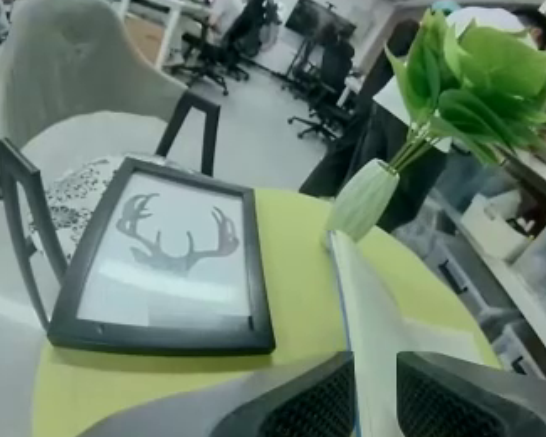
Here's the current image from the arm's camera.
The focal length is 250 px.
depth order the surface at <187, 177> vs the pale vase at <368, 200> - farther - The surface at <187, 177>.
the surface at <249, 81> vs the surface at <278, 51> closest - The surface at <249, 81>.
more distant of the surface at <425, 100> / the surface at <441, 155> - The surface at <441, 155>.
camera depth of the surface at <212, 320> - 7.7 inches.
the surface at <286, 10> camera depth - 162.8 inches.
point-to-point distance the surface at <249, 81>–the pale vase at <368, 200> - 163.2 inches.
